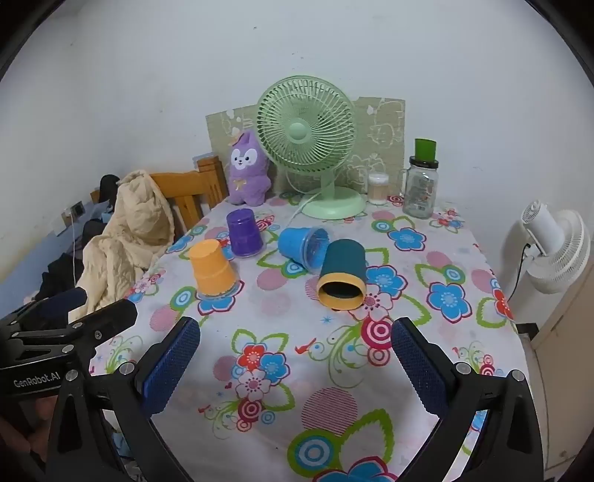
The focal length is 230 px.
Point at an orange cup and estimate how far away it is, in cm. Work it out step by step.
Pixel: (215, 275)
Endpoints: (195, 244), (223, 293)
Apparent span = sqrt((223 - 195)^2 + (293 - 244)^2) = 56 px
True span: about 8.9 cm
Depth = focal length * true span / apparent span = 230 * 8.9 / 56 = 36.6 cm
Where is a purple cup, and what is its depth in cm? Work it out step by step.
Pixel: (244, 233)
Endpoints: (240, 208), (249, 256)
Apparent span = sqrt((249 - 240)^2 + (256 - 208)^2) = 49 px
True span: about 9.2 cm
Depth = focal length * true span / apparent span = 230 * 9.2 / 49 = 43.2 cm
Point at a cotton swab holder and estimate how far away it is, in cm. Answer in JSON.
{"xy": [343, 278], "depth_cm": 28.3}
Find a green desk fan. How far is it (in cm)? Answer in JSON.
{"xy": [306, 129], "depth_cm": 37.8}
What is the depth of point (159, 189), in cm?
75.8
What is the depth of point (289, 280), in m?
0.37
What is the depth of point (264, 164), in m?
0.60
